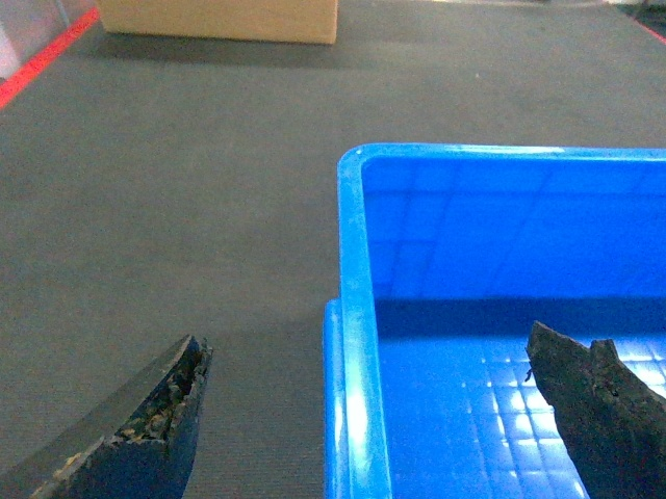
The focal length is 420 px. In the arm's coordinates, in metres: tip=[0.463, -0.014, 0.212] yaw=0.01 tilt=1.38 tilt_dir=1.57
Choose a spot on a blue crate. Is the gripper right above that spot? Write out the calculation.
Blue crate: at (470, 243)
Where the gripper would land: (363, 474)
Error right in the image ≈ 0.098 m
Error up in the image ≈ 0.195 m
Image right, in the arm's axes = (cos(yaw), sin(yaw)) = (cos(0.01), sin(0.01)) = (1.000, 0.010)
Image up, in the arm's axes = (-sin(yaw), cos(yaw)) = (-0.010, 1.000)
Move = error right · image right + error up · image up = 0.098 · (1.000, 0.010) + 0.195 · (-0.010, 1.000) = (0.096, 0.196) m
New position = tip + move = (0.463, -0.014) + (0.096, 0.196) = (0.559, 0.182) m
Distance to move = √(0.096² + 0.196²) = 0.218 m
Lined up (within 0.02 m)? 0.218 ≥ 0.02, so no
